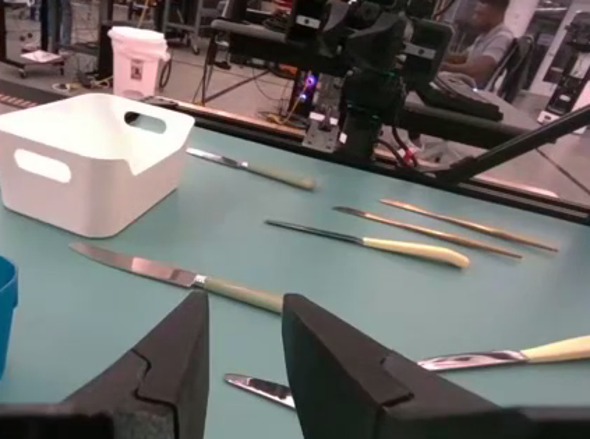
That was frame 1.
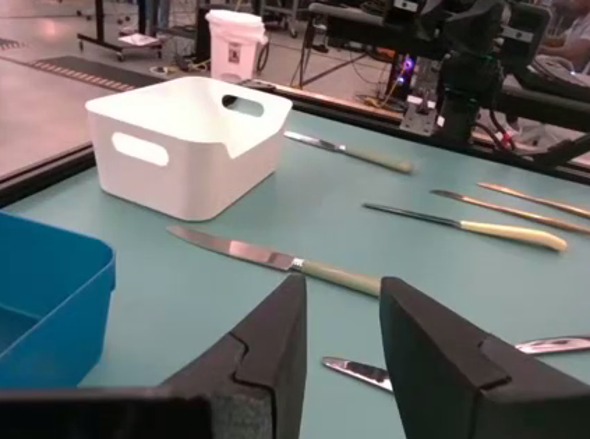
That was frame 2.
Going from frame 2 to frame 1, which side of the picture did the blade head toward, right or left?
Left

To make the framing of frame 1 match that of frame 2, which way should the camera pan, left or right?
Left

